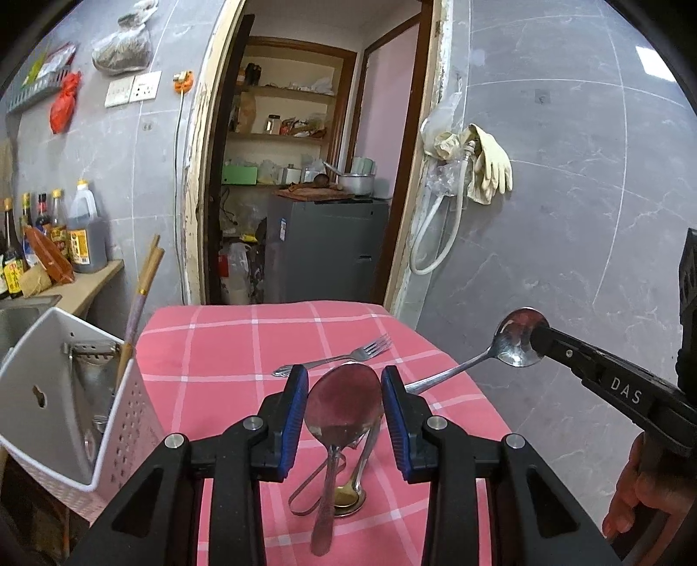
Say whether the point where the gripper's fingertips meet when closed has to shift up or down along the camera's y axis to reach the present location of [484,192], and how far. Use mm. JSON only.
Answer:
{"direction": "up", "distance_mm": 348}

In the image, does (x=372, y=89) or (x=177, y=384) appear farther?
(x=372, y=89)

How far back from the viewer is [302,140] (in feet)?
5.756

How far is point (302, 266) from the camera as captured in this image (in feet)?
3.965

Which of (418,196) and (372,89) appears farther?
(372,89)

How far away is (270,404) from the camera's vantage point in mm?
89

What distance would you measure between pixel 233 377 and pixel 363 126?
173.7cm

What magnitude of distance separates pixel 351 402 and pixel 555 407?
27.34 inches

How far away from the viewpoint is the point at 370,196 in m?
1.292

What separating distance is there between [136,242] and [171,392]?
562mm

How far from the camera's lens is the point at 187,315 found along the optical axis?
0.395m

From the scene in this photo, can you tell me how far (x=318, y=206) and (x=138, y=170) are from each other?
0.748 meters

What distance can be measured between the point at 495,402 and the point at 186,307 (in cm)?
85.4

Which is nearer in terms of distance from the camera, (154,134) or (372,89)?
(154,134)

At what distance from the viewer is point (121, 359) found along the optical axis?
13.0 cm

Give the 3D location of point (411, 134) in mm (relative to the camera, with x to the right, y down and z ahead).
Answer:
(238, -600, 791)

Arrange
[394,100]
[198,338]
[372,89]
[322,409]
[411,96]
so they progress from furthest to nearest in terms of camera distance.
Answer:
[372,89] > [394,100] > [411,96] > [198,338] > [322,409]

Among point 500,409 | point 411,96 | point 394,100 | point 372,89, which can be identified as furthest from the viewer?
point 372,89

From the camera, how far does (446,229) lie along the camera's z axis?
2.801 ft

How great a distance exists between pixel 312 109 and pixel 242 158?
65.4 cm

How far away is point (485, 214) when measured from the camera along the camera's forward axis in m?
0.714

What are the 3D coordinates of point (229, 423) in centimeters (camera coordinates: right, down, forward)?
(-12.6, 13.2, 25.4)

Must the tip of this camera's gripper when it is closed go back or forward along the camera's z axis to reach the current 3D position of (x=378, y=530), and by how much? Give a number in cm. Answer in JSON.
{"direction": "forward", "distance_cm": 3.5}

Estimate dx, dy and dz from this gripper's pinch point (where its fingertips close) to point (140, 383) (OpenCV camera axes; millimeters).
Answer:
(-145, 22, 13)

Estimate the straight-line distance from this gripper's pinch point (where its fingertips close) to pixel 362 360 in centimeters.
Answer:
26.1

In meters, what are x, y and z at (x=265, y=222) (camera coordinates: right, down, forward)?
(-0.504, -0.521, 1.617)

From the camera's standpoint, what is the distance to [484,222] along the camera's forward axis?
0.721 meters
